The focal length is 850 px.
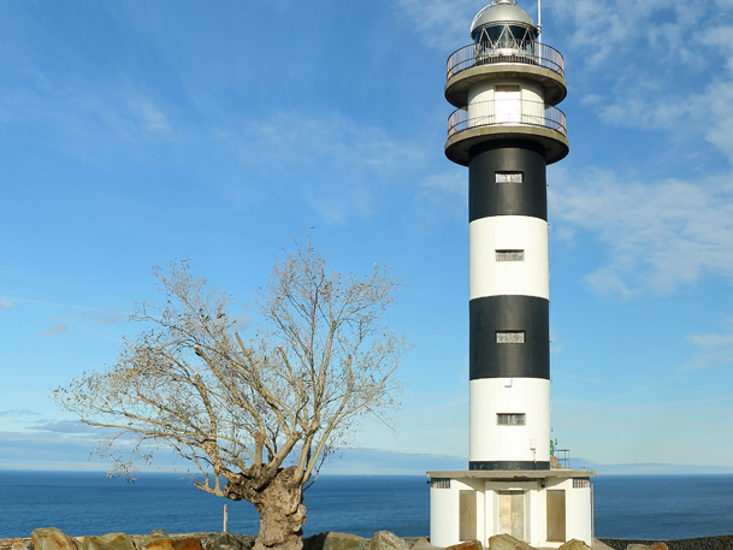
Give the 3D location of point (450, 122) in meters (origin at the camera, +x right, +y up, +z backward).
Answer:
(3.00, 5.40, -30.16)

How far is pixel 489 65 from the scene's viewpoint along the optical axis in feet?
94.8

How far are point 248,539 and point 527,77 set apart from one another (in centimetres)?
1757

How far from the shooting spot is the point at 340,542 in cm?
1929

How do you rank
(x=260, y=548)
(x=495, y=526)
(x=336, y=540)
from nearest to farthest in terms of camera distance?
(x=260, y=548) → (x=336, y=540) → (x=495, y=526)

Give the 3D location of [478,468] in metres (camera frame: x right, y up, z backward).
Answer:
(3.65, -6.29, -27.42)

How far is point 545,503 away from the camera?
1049 inches

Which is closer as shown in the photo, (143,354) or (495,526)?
(143,354)

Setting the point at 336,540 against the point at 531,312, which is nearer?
the point at 336,540

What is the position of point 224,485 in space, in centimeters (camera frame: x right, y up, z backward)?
(-267, -399, -1627)

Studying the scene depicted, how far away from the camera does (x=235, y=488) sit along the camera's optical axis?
16045mm

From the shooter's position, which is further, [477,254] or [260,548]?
[477,254]

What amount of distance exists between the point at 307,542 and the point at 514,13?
19.8 metres

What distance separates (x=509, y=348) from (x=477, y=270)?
2.92 metres

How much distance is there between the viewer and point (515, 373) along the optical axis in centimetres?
2731

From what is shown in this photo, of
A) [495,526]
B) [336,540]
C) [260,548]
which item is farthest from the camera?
[495,526]

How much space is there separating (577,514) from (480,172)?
38.5 ft

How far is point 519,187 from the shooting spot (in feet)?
94.1

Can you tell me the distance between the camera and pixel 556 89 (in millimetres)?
29414

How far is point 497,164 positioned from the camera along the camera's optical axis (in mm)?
28899

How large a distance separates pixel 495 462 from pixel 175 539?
10.8 m

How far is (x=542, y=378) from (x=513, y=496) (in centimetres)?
389

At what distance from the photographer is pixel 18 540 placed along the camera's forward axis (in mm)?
26959
